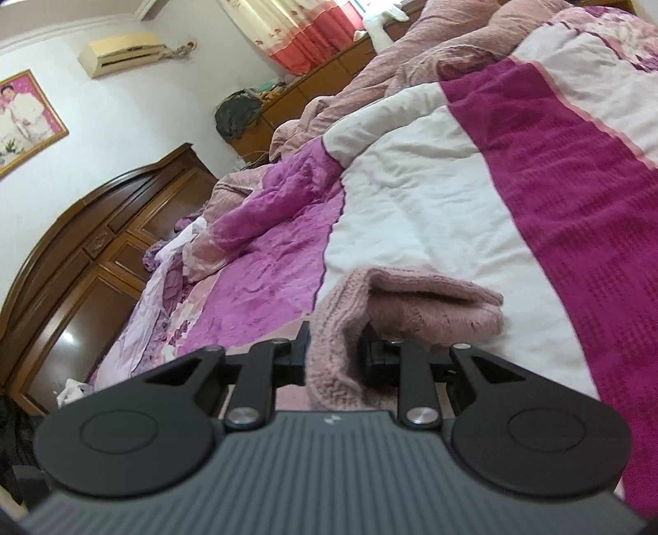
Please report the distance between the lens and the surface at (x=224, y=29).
~212.0 centimeters

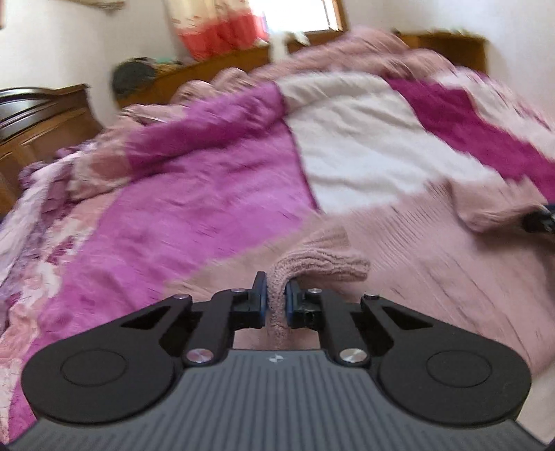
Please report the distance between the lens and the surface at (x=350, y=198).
~31.9 centimeters

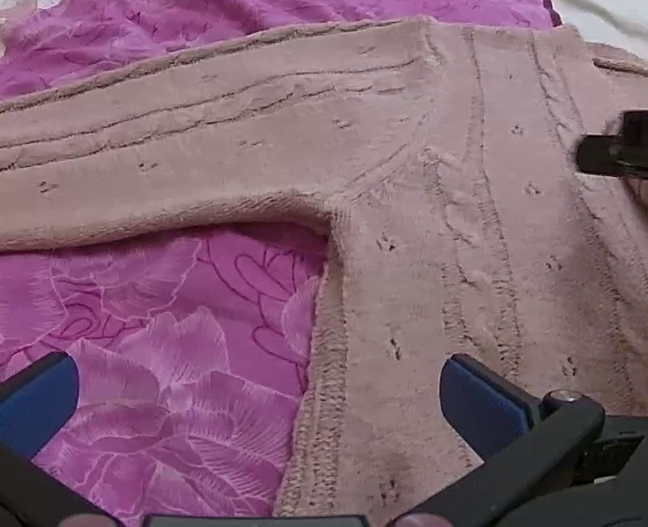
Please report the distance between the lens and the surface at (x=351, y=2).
~39.1 centimeters

